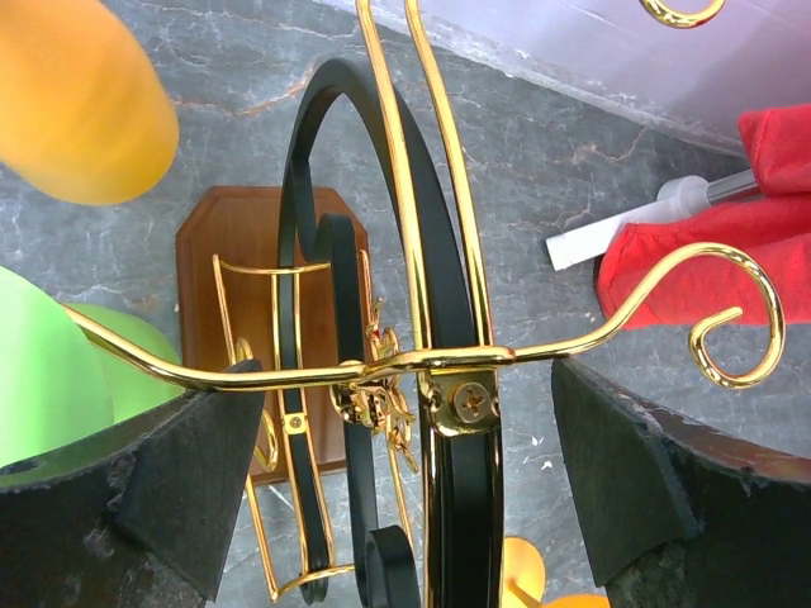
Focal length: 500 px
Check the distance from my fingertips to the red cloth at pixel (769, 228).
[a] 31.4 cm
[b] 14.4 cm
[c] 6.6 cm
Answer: [a] 31.4 cm
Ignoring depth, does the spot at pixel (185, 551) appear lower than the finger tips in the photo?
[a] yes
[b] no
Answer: [a] yes
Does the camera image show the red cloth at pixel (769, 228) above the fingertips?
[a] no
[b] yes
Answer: [b] yes
